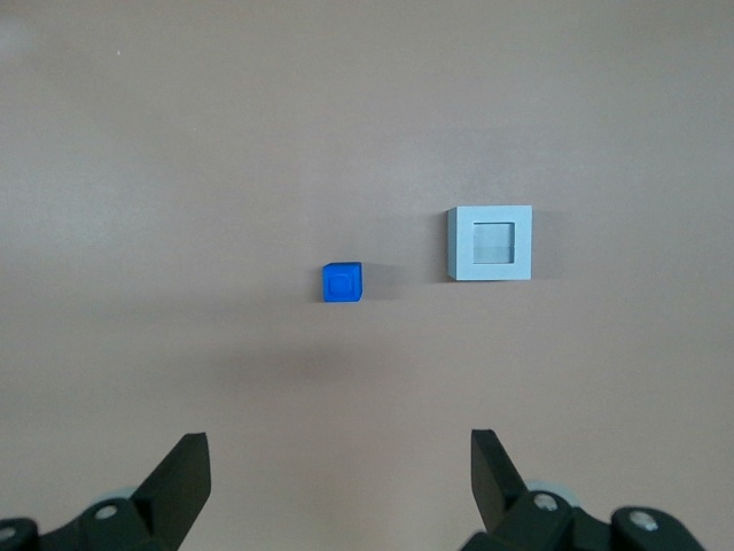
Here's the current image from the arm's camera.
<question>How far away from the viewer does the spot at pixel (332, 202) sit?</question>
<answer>The spot at pixel (332, 202) lies at roughly 616 mm from the camera.</answer>
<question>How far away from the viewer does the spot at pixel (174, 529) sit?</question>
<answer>Seen from the camera, the spot at pixel (174, 529) lies at a depth of 118 mm.</answer>
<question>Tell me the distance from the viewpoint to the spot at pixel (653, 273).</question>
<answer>The distance between the lens and the spot at pixel (653, 273) is 613 mm.</answer>
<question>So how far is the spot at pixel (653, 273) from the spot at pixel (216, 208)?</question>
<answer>The vector from the spot at pixel (653, 273) to the spot at pixel (216, 208) has a length of 620 mm.</answer>
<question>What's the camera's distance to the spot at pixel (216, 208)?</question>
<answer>Seen from the camera, the spot at pixel (216, 208) lies at a depth of 621 mm.</answer>
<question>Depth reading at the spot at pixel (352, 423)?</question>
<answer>The estimated depth of the spot at pixel (352, 423) from the camera is 646 mm.</answer>
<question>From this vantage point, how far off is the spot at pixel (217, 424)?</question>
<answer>The camera sees the spot at pixel (217, 424) at a depth of 652 mm.</answer>
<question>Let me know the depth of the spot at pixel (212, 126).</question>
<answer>From where the picture was taken, the spot at pixel (212, 126) is about 610 mm away.</answer>
